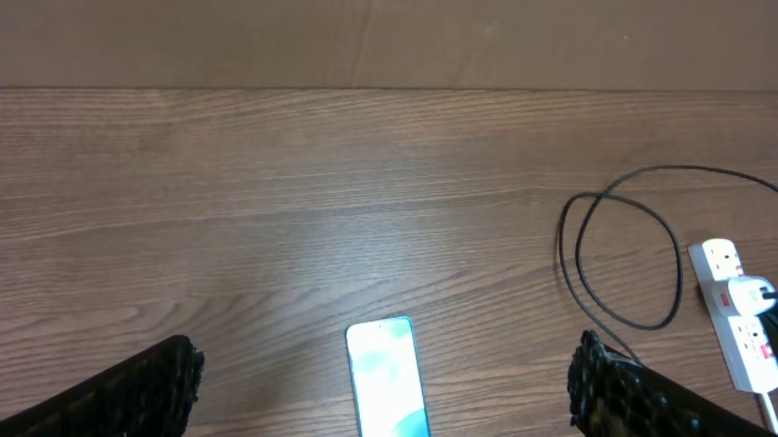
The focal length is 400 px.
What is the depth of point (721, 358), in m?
0.545
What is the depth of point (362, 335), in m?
0.441
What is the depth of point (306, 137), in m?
0.495
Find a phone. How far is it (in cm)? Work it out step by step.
Location: (379, 340)
Opposite edges: (354, 386), (420, 375)
Span in the image = √((420 − 354)² + (386 − 375)²) = 67 px
Physical span ≈ 7.4 cm
Depth = focal length × physical span ÷ span in the image = 400 × 7.4 ÷ 67 = 44.2 cm
